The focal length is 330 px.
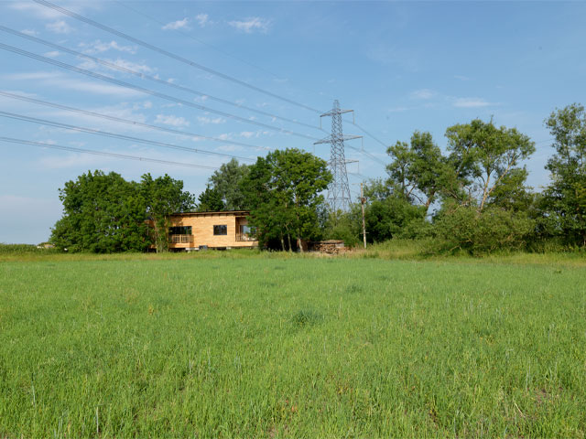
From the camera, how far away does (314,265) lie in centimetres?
1934

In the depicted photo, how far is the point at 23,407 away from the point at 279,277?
9804mm

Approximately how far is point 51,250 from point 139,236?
433 inches

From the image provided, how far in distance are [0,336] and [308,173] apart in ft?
127

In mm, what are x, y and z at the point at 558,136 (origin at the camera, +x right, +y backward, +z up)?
(24311, -30094, 7574)

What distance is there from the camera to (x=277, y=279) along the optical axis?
11953 millimetres

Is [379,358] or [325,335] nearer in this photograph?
[379,358]

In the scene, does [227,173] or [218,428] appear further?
[227,173]

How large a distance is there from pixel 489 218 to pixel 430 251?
5.76m

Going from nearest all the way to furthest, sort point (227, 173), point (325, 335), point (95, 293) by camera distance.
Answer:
point (325, 335) → point (95, 293) → point (227, 173)

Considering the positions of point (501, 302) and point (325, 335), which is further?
point (501, 302)

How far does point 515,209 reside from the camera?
126 ft

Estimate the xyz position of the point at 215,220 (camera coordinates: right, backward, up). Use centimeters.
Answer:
(-1061, -4516, -19)

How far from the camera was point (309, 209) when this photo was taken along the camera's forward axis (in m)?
41.6

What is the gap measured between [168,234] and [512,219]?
127 ft

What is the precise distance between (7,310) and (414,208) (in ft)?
151

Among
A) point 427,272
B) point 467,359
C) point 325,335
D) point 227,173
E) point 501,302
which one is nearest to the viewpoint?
point 467,359

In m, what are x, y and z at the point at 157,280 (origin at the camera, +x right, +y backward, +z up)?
(-4.91, -11.90, -2.20)

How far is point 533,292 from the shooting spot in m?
8.99

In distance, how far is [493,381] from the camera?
339cm

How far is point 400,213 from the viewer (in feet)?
153

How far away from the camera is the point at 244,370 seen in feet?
11.8

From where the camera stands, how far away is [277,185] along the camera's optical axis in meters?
43.2
